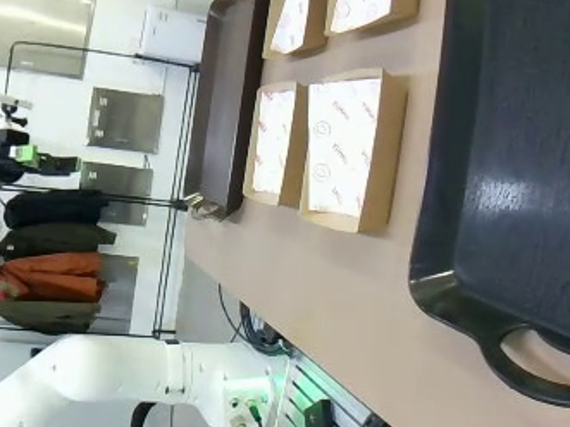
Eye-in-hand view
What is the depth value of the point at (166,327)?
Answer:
4543mm
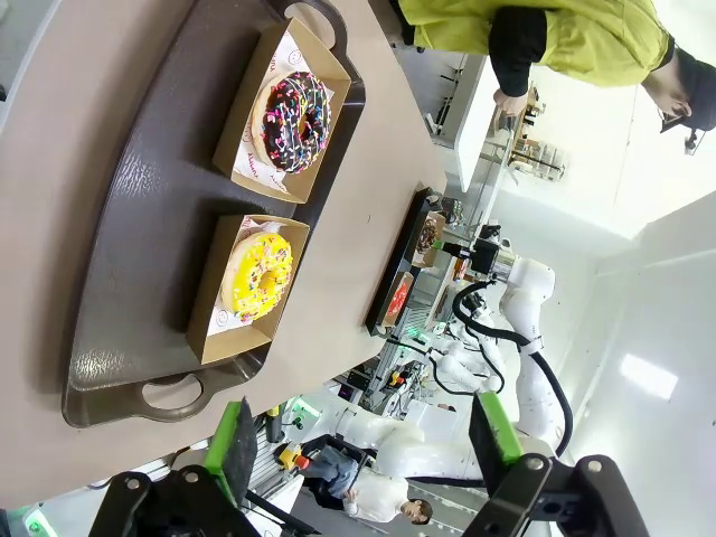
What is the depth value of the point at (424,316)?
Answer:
2865mm
